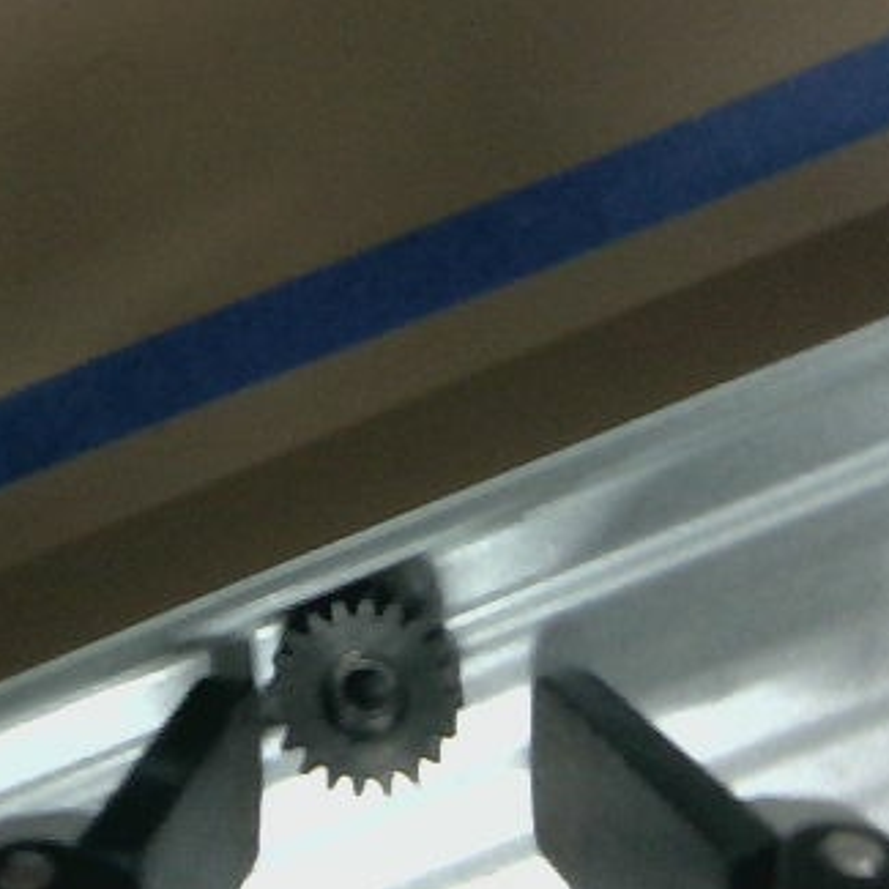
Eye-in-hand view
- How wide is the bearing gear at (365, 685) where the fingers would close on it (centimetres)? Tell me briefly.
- Looks like 2.2 cm.
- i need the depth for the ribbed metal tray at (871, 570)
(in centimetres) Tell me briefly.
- It's about 15.2 cm away.
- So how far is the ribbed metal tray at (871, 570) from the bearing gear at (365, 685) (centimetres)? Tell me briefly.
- Roughly 6.2 cm in a straight line.
